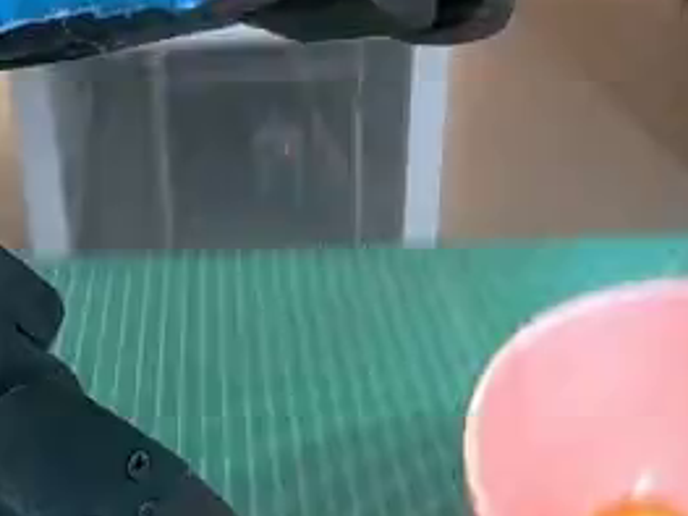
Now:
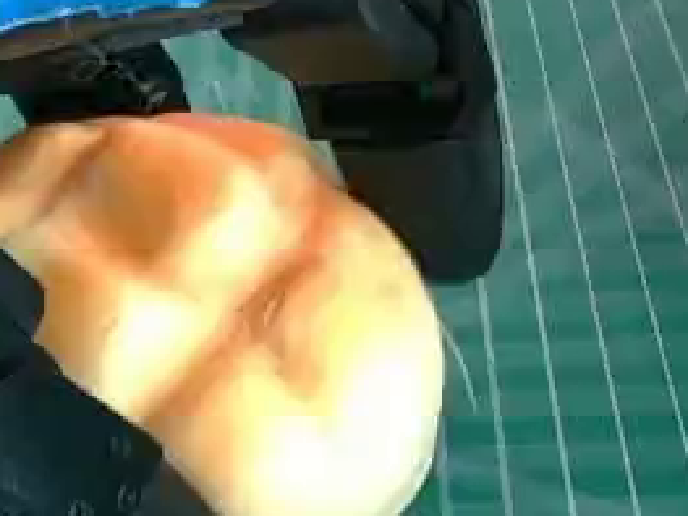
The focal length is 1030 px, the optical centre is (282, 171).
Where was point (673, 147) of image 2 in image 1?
out of view
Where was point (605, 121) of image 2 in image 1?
out of view
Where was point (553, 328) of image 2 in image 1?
out of view
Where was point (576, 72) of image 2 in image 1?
out of view
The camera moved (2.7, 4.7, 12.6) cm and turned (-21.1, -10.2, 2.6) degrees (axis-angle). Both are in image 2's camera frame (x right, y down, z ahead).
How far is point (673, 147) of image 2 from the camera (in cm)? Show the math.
Same point in image 1: out of view, so can't triangulate
Depth by eye ≈ 20.5 cm
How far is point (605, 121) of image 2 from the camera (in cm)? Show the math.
Same point in image 1: out of view, so can't triangulate
Depth by eye ≈ 21.2 cm
